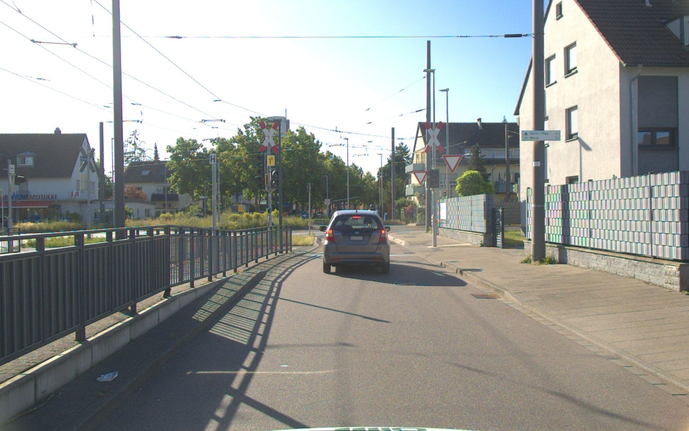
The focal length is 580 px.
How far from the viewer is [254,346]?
6699 mm

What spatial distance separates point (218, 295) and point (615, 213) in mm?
8140

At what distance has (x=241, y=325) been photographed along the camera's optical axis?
7.84m

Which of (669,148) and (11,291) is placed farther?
(669,148)

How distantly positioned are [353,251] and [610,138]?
46.7ft

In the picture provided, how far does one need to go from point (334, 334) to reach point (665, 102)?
20.2 metres

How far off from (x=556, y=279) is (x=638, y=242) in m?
1.64

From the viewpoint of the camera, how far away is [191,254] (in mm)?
9432

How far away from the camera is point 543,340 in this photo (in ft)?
23.4

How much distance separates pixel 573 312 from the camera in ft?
28.4

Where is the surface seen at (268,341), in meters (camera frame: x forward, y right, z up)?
(6.88, -0.96, -1.47)

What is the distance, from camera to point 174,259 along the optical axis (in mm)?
8381

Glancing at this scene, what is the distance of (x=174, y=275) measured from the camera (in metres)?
8.43

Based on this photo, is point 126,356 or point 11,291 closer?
point 11,291

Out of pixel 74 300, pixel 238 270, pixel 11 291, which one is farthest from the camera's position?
pixel 238 270

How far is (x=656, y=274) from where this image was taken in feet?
34.1

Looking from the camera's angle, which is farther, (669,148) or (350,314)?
(669,148)

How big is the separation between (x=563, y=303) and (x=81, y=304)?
7.21m

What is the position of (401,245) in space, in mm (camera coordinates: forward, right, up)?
(26049, 2286, -1429)

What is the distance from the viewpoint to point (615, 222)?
11958 millimetres

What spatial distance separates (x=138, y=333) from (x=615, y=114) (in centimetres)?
2106

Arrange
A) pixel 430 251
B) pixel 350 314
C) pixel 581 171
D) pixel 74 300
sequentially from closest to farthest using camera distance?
1. pixel 74 300
2. pixel 350 314
3. pixel 430 251
4. pixel 581 171

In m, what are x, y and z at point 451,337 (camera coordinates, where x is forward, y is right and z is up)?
(7.24, 1.26, -1.49)
